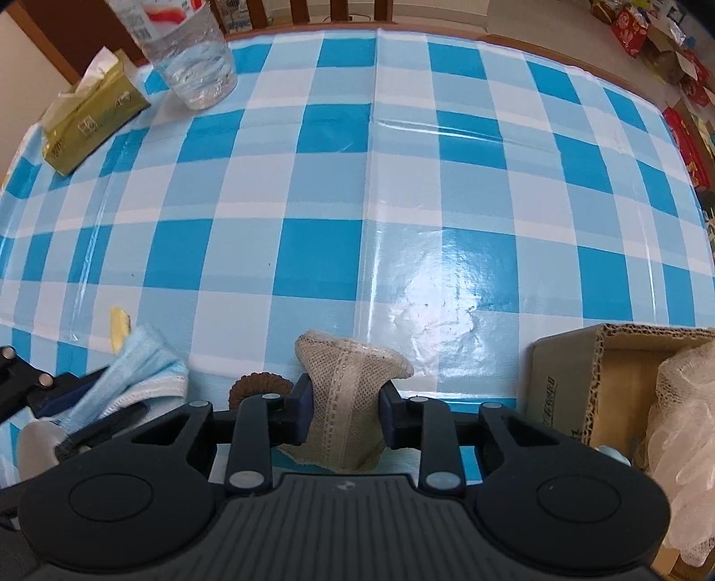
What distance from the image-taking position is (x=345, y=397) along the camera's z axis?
129 millimetres

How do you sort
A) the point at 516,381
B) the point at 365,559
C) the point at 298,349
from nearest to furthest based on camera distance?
the point at 365,559 → the point at 298,349 → the point at 516,381

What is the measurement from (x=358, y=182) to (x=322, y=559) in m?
0.229

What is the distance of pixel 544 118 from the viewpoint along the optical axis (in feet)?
0.761

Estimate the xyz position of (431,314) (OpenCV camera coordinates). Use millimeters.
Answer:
(54, 5, 208)

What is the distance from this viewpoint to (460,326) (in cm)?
20.5

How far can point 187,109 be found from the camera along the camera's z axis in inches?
10.25

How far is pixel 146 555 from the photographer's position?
33mm

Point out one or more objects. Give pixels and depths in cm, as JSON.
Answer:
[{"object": "cardboard box", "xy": [581, 380], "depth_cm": 12.8}]

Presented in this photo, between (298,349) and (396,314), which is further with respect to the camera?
(396,314)

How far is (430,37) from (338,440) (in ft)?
1.239

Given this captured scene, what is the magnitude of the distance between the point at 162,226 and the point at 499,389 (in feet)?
0.914

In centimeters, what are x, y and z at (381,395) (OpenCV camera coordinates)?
(1.3, 3.4, 12.4)

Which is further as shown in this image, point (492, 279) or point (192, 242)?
point (192, 242)

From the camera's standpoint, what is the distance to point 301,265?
0.220m

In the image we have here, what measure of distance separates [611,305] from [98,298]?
42.0 cm

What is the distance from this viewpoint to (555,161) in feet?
0.731

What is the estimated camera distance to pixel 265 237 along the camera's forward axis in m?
0.226
